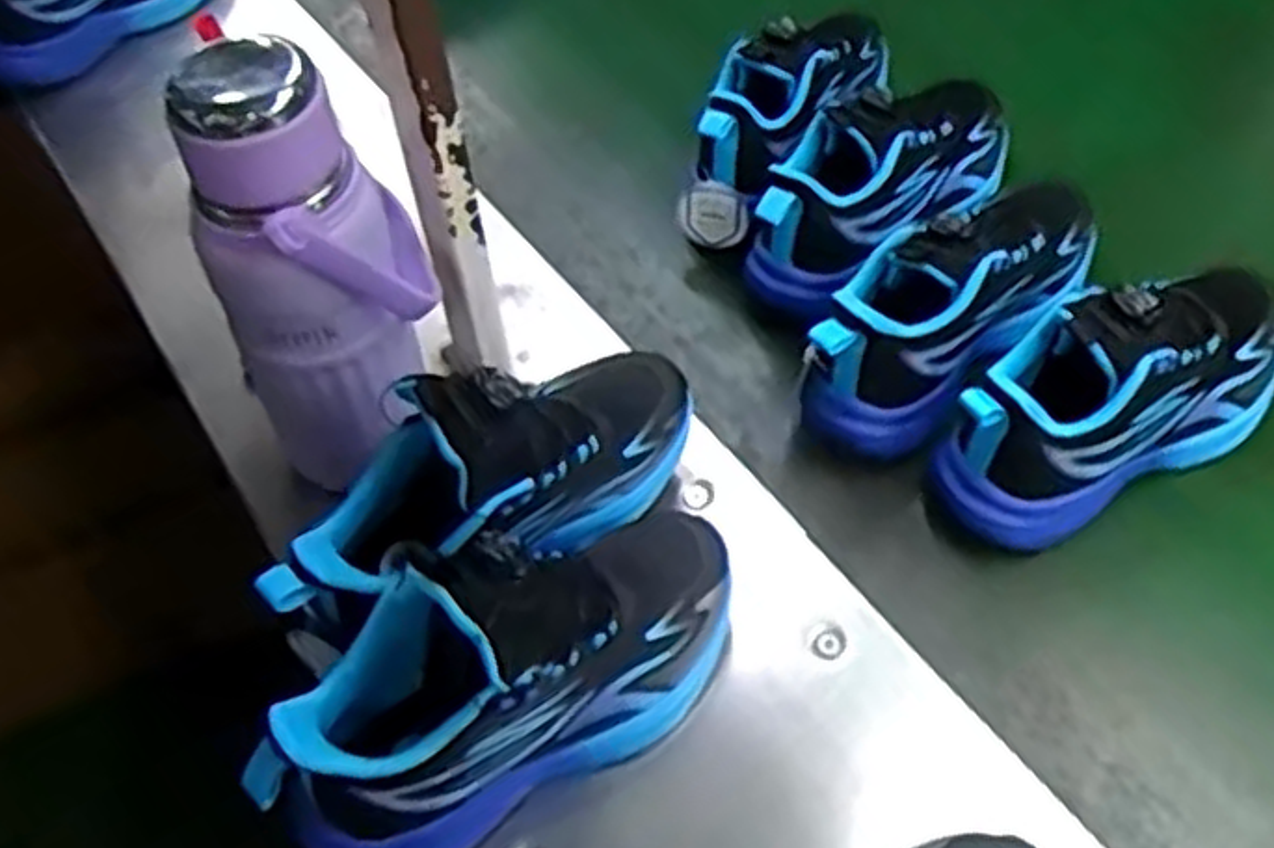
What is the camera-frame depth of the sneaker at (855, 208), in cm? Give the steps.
Opposite edges: (743, 277), (997, 95)
Actual size parallel to the image plane: about 19.8 cm
Size in the image = sqrt((997 - 743)^2 + (277 - 95)^2) = 312 px
Focal length: about 1170 px
Depth = focal length * actual size / size in the image = 1170 * 19.8 / 312 = 74.2 cm
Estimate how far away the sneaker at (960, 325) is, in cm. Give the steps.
Opposite edges: (811, 435), (1064, 183)
Actual size parallel to the image plane: about 21.1 cm
Size in the image = sqrt((1064 - 811)^2 + (435 - 183)^2) = 357 px
Depth = focal length * actual size / size in the image = 1170 * 21.1 / 357 = 69.2 cm
